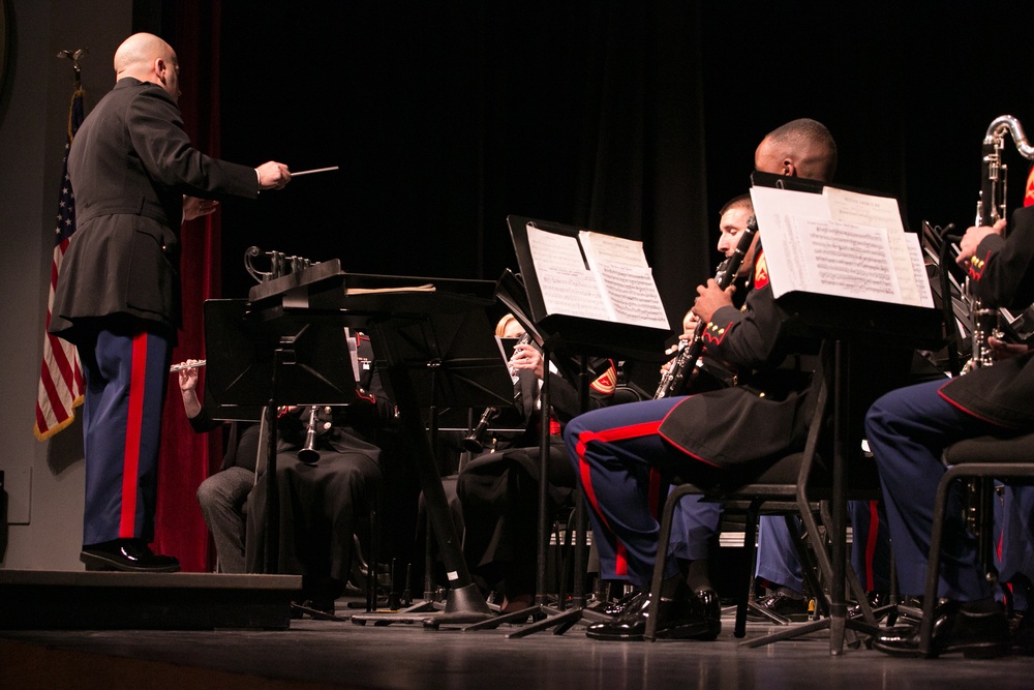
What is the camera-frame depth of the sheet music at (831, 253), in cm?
467.2
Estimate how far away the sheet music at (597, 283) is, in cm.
623.0
